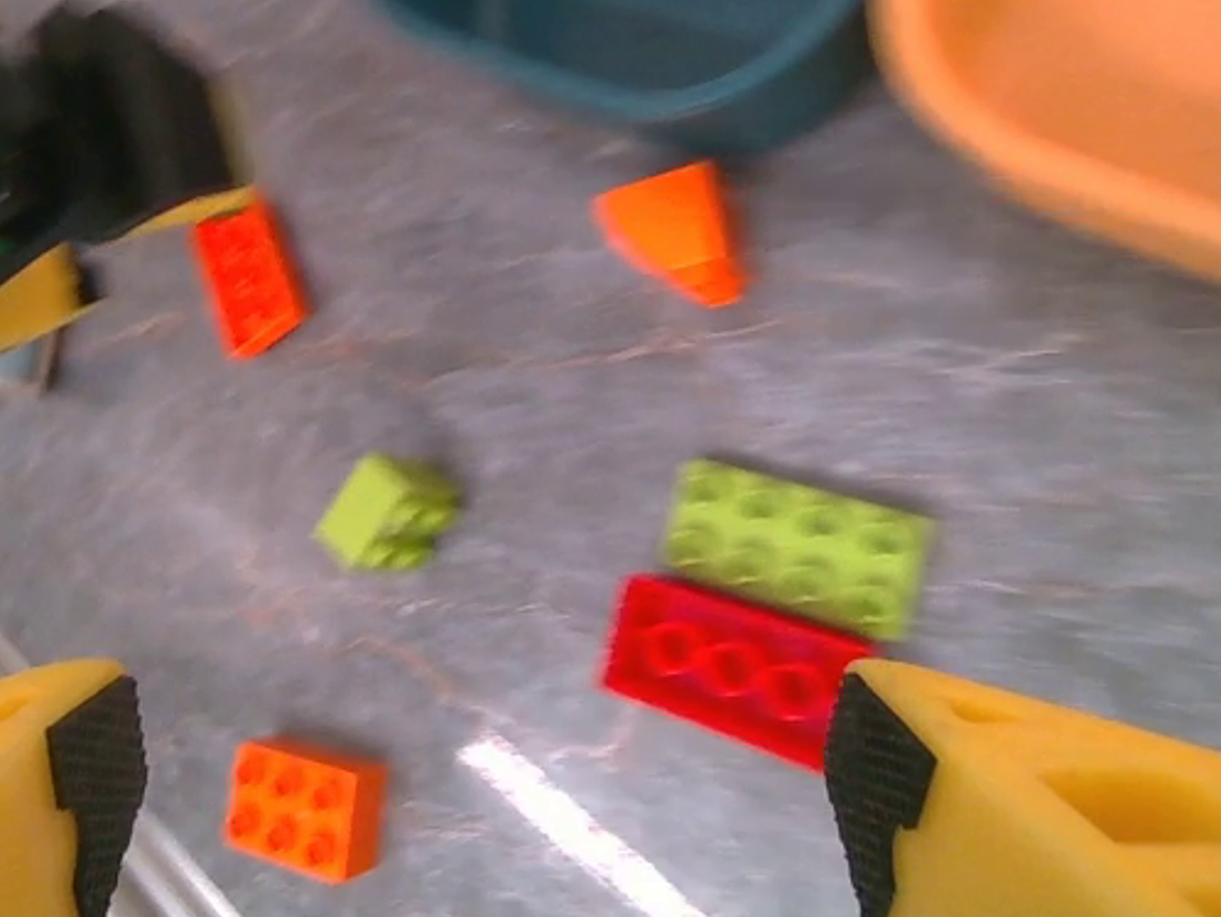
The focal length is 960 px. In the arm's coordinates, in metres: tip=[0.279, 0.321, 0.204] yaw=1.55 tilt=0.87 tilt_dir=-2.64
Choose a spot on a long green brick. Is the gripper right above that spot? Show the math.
Long green brick: pixel (800, 545)
Where the gripper would land: (832, 648)
Error right in the image ≈ -0.009 m
Error up in the image ≈ 0.026 m
Image right, in the arm's axes = (cos(yaw), sin(yaw)) = (cos(1.55), sin(1.55)) = (0.021, 1.000)
Image up, in the arm's axes = (-sin(yaw), cos(yaw)) = (-1.000, 0.021)
Move = error right · image right + error up · image up = -0.009 · (0.021, 1.000) + 0.026 · (-1.000, 0.021) = (-0.026, -0.008) m
New position = tip + move = (0.279, 0.321) + (-0.026, -0.008) = (0.253, 0.313) m
Length of the move = √((-0.026)² + (-0.008)²) = 0.027 m
Lined up (within 0.02 m)? 0.027 ≥ 0.02, so no
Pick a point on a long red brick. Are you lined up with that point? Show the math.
Long red brick: pixel (741, 668)
Where the gripper would land: (832, 648)
Error right in the image ≈ -0.024 m
Error up in the image ≈ -0.004 m
Image right, in the arm's axes = (cos(yaw), sin(yaw)) = (cos(1.55), sin(1.55)) = (0.021, 1.000)
Image up, in the arm's axes = (-sin(yaw), cos(yaw)) = (-1.000, 0.021)
Move = error right · image right + error up · image up = -0.024 · (0.021, 1.000) + (-0.004) · (-1.000, 0.021) = (0.003, -0.024) m
New position = tip + move = (0.279, 0.321) + (0.003, -0.024) = (0.282, 0.297) m
Length of the move = √(0.003² + (-0.024)²) = 0.024 m
Lined up (within 0.02 m)? 0.024 ≥ 0.02, so no
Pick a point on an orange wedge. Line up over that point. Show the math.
Orange wedge: pixel (673, 231)
Where the gripper would land: (832, 648)
Error right in the image ≈ -0.030 m
Error up in the image ≈ 0.109 m
Image right, in the arm's axes = (cos(yaw), sin(yaw)) = (cos(1.55), sin(1.55)) = (0.021, 1.000)
Image up, in the arm's axes = (-sin(yaw), cos(yaw)) = (-1.000, 0.021)
Move = error right · image right + error up · image up = -0.030 · (0.021, 1.000) + 0.109 · (-1.000, 0.021) = (-0.110, -0.028) m
New position = tip + move = (0.279, 0.321) + (-0.110, -0.028) = (0.169, 0.293) m
Length of the move = √((-0.110)² + (-0.028)²) = 0.114 m
Lined up already (within 0.02 m)? 0.114 ≥ 0.02, so no
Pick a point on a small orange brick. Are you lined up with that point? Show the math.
Small orange brick: pixel (302, 807)
Where the gripper would land: (832, 648)
Error right in the image ≈ -0.166 m
Error up in the image ≈ -0.051 m
Image right, in the arm's axes = (cos(yaw), sin(yaw)) = (cos(1.55), sin(1.55)) = (0.021, 1.000)
Image up, in the arm's axes = (-sin(yaw), cos(yaw)) = (-1.000, 0.021)
Move = error right · image right + error up · image up = -0.166 · (0.021, 1.000) + (-0.051) · (-1.000, 0.021) = (0.048, -0.167) m
New position = tip + move = (0.279, 0.321) + (0.048, -0.167) = (0.327, 0.154) m
Length of the move = √(0.048² + (-0.167)²) = 0.174 m
Lined up (within 0.02 m)? 0.174 ≥ 0.02, so no
